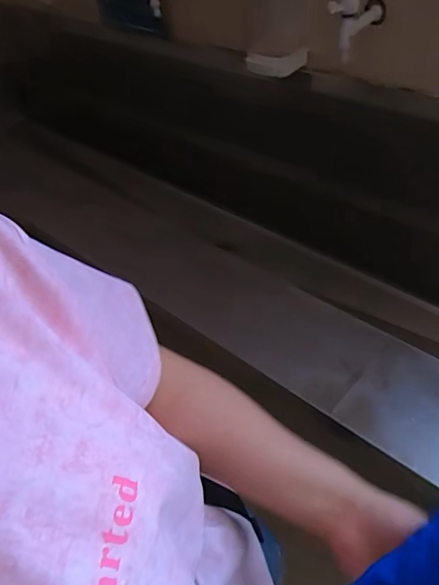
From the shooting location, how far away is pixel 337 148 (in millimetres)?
1014

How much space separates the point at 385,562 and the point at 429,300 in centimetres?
80.1

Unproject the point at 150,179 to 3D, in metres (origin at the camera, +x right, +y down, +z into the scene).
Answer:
(-0.224, -0.381, 1.519)

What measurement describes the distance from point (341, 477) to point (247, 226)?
99.8cm

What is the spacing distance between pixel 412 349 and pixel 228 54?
804 millimetres

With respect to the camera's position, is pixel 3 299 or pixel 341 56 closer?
pixel 3 299

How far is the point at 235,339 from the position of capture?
0.78 m

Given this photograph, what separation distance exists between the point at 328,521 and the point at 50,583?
255 mm

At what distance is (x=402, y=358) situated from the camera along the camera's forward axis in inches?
27.34

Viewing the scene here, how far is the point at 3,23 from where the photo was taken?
5.124 ft

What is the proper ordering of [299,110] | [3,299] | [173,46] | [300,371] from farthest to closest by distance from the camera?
[173,46] → [299,110] → [300,371] → [3,299]

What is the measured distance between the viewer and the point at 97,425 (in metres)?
0.24

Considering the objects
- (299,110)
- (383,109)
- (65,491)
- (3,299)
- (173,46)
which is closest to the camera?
(65,491)

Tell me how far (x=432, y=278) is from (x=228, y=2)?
0.76m

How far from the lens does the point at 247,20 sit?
3.156 ft

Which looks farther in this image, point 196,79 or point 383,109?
point 196,79

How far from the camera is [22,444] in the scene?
0.672 feet

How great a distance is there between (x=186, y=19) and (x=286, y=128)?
345mm

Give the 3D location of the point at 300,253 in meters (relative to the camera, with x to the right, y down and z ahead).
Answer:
(0.236, -0.107, 1.215)

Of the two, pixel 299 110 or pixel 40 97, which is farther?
pixel 40 97

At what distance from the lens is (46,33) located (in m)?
1.47

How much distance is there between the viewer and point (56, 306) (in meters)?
0.28

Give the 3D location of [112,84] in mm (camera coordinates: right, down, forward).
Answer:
(-323, -643, 1405)
